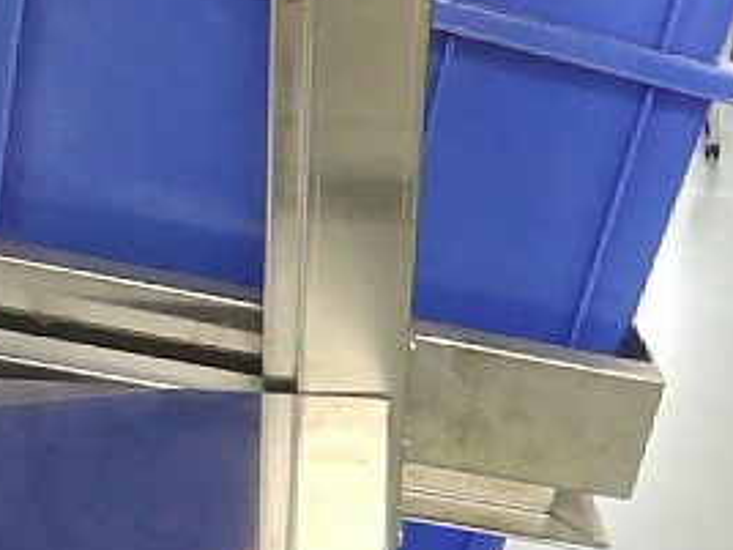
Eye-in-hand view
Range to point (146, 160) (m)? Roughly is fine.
0.68 m
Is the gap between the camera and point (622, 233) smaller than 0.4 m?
no
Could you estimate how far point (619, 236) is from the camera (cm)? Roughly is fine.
71 cm
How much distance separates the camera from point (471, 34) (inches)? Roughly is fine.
26 in
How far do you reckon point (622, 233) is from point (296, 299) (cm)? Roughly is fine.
20 cm
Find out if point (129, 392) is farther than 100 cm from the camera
no
